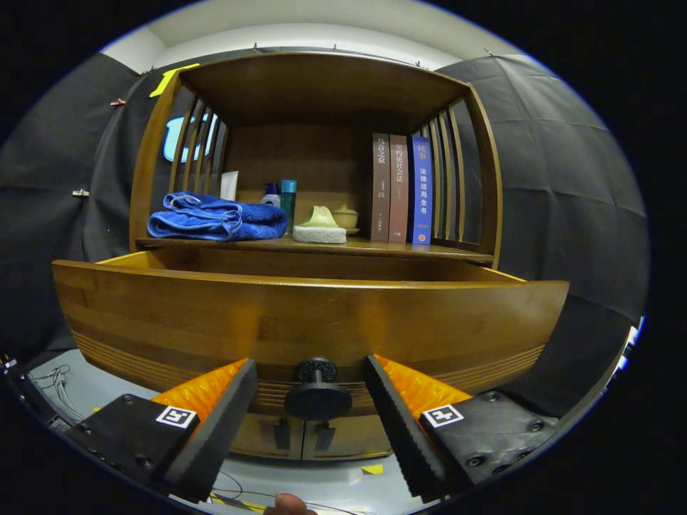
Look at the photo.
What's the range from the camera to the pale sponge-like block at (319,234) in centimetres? Approx. 30.1 centimetres
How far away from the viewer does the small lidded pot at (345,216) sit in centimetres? Approx. 51.3 centimetres
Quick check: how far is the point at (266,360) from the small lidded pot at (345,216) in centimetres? Approx. 42.8 centimetres
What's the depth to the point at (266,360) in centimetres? Approx. 12.8 centimetres
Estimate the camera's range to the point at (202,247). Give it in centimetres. Approx. 25.0 centimetres
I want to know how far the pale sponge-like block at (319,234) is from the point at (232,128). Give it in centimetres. Approx. 54.5 centimetres
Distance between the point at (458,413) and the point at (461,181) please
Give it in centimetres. Approx. 43.6 centimetres
